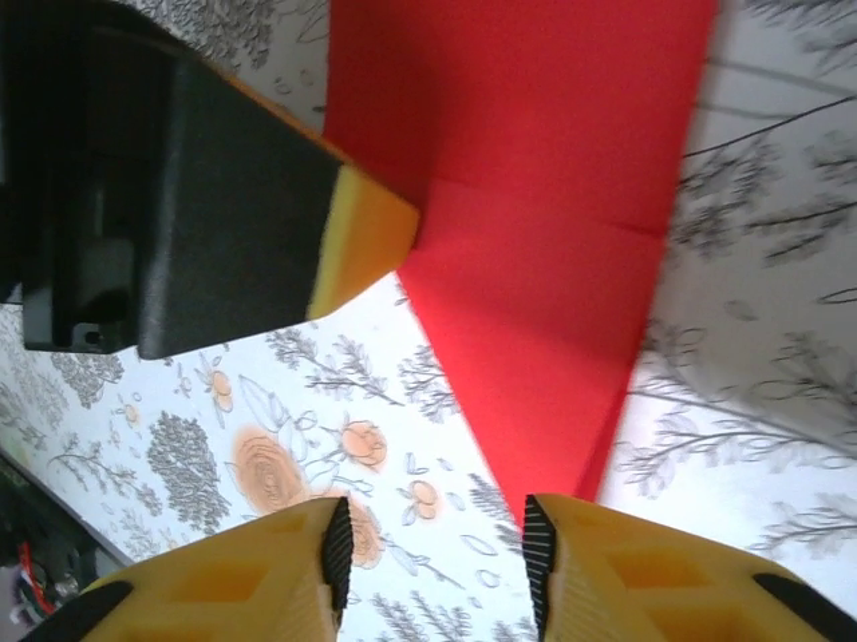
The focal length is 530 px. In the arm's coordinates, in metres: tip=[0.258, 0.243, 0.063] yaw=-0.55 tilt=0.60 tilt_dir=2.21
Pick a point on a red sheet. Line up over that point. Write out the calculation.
Red sheet: pixel (528, 121)
Going straight down, the gripper lands at: (544, 416)
Error right in the picture ≈ -0.006 m
Error up in the picture ≈ 0.074 m
Picture right, in the arm's axes = (cos(yaw), sin(yaw)) = (cos(-0.55), sin(-0.55)) = (0.853, -0.523)
Picture up, in the arm's axes = (-sin(yaw), cos(yaw)) = (0.523, 0.853)
Move = error right × picture right + error up × picture up = -0.006 × (0.853, -0.523) + 0.074 × (0.523, 0.853) = (0.034, 0.066) m
New position = tip + move = (0.258, 0.243) + (0.034, 0.066) = (0.292, 0.309) m
Distance to move = √(0.034² + 0.066²) = 0.074 m
Already lined up (within 0.02 m)? 0.074 ≥ 0.02, so no
